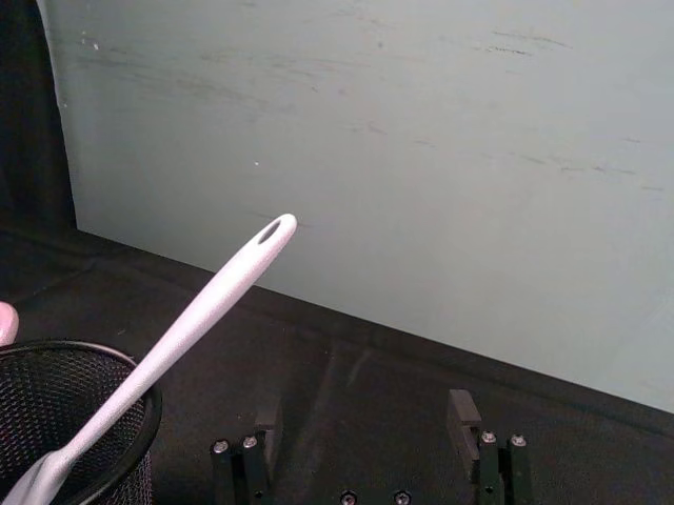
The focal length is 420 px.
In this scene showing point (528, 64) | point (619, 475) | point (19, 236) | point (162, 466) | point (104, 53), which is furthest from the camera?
point (104, 53)

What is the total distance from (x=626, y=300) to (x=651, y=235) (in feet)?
0.348

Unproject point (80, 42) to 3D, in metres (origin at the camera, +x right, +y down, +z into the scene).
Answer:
(-0.453, -0.374, 0.728)

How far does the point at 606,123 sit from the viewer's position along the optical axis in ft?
1.770

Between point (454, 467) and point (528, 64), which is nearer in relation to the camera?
point (454, 467)

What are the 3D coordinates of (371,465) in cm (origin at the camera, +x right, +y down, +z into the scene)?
(2.3, 13.9, 26.9)

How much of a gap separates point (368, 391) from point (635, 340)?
543 millimetres

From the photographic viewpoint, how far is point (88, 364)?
0.594 ft

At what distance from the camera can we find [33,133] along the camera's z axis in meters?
0.755

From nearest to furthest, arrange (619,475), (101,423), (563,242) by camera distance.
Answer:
(101,423)
(619,475)
(563,242)

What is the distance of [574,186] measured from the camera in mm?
580

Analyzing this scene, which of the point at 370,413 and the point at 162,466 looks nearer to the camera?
the point at 162,466

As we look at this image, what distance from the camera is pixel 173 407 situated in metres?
0.290

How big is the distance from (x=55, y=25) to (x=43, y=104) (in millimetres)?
140

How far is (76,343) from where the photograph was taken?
18.2 cm

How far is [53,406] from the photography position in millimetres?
184

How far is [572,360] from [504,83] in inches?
17.97

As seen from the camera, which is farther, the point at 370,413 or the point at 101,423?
the point at 370,413

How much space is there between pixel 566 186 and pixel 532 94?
138mm

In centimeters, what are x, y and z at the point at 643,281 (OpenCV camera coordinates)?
(45.0, 4.2, 60.0)

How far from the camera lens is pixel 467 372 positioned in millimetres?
354

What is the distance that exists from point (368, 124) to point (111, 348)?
52.9cm

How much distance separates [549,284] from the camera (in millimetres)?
643
